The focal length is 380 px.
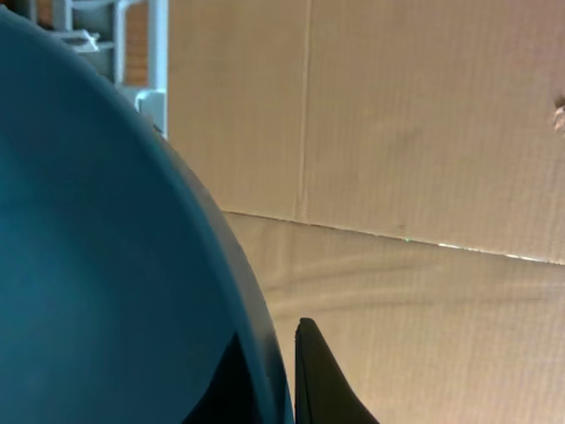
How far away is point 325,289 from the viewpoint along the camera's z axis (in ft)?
1.233

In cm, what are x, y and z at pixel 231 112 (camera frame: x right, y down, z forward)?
(-5.1, -9.9, 38.1)

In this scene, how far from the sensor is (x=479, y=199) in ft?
0.990

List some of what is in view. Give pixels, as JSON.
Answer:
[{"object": "dark-blue dish", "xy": [51, 237]}]

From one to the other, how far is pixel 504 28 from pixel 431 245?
0.565 feet

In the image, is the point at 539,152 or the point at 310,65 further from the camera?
the point at 310,65

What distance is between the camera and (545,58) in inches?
10.46

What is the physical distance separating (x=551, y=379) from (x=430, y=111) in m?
0.238

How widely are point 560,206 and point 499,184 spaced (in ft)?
0.142

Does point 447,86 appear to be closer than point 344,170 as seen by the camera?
Yes

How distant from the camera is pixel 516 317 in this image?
1.010 feet

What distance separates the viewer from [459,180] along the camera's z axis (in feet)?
1.002

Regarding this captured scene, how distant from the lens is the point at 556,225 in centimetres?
28.2

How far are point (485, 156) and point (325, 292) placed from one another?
0.187 meters

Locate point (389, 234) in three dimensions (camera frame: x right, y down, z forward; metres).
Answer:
(0.094, 0.020, 0.339)

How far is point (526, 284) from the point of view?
299 mm

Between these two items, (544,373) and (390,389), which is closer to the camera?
(544,373)

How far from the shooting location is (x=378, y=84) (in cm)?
31.7
